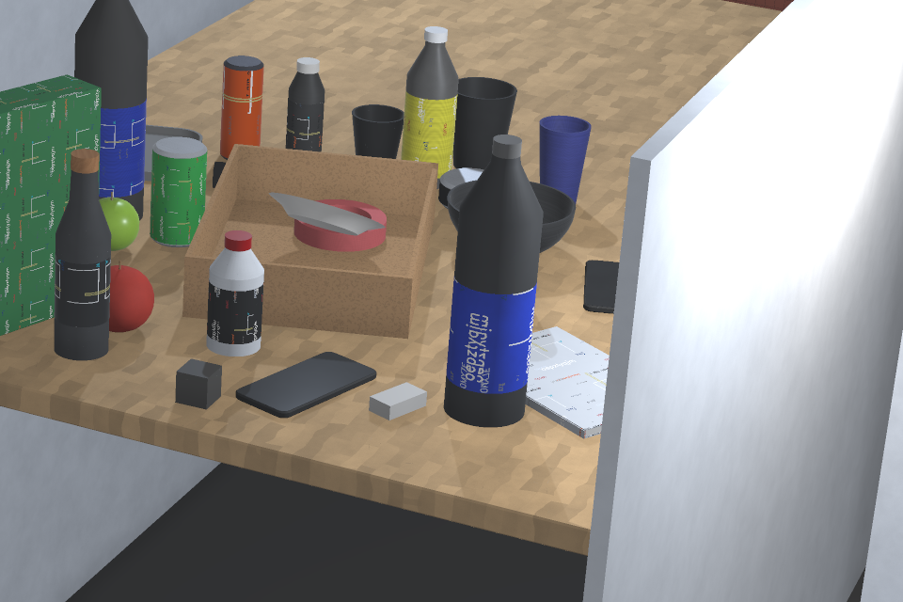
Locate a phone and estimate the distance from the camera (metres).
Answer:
(306,385), 2.832 metres

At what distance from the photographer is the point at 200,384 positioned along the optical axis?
2.769 meters

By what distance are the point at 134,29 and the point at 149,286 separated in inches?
15.07

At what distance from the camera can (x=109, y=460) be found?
3.991m

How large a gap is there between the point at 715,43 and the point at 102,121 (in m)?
1.268

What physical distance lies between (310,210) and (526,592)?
116.2 centimetres

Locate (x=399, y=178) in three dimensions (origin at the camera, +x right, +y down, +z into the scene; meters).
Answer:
(-0.066, -0.155, 3.308)

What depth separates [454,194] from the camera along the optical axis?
326.3 centimetres

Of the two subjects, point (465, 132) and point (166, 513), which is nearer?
point (465, 132)

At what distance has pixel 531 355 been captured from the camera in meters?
2.943

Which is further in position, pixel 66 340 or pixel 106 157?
pixel 106 157

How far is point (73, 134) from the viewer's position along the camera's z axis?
2897 mm

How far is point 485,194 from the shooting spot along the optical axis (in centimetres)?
270.4

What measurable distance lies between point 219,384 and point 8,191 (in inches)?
12.50

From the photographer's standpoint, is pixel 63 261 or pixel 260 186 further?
pixel 260 186

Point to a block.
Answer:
(398,401)

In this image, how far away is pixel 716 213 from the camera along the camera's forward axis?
2711mm

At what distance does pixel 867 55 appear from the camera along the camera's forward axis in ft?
10.868

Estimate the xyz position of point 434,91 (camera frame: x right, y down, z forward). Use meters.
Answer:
(-0.022, -0.270, 3.371)
